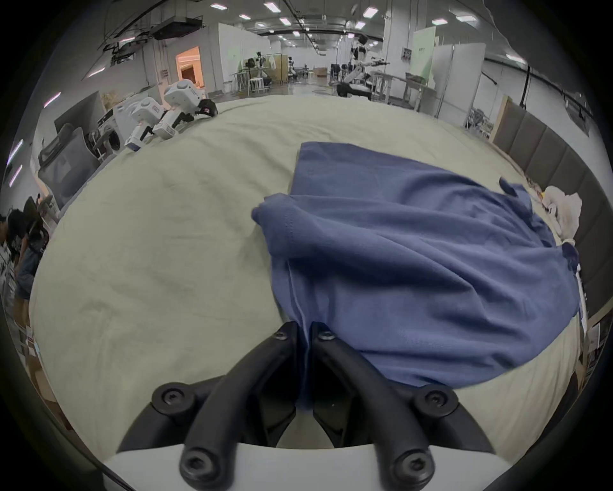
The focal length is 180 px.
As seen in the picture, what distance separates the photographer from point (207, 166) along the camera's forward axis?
0.223m

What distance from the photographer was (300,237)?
113 mm

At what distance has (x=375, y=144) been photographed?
266 mm

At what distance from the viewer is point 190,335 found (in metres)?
0.095

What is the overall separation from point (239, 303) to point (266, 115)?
0.466m

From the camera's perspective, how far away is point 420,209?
0.147 m

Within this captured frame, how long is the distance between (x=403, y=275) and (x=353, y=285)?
1.41 inches

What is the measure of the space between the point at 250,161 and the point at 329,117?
0.274 m

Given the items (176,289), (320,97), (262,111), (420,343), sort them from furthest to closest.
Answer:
1. (320,97)
2. (262,111)
3. (176,289)
4. (420,343)

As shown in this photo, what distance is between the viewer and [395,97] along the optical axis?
3.242 meters

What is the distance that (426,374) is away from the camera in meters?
0.079

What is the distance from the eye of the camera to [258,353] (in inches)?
2.80

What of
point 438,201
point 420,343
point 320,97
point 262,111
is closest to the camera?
point 420,343

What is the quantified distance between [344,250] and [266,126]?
0.345 metres

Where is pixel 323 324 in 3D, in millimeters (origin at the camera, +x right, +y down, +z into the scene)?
(9, 45, 97)

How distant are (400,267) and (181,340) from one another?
6.13 inches

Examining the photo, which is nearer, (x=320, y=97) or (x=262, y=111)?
(x=262, y=111)

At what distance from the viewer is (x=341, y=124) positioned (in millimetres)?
326

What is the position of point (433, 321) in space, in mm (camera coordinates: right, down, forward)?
(89, 53, 100)

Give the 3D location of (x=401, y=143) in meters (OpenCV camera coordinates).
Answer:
(0.182, -0.197, 0.283)

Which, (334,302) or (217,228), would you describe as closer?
(334,302)

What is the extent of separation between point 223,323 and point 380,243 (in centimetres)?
11.4

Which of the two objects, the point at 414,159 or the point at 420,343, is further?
the point at 414,159
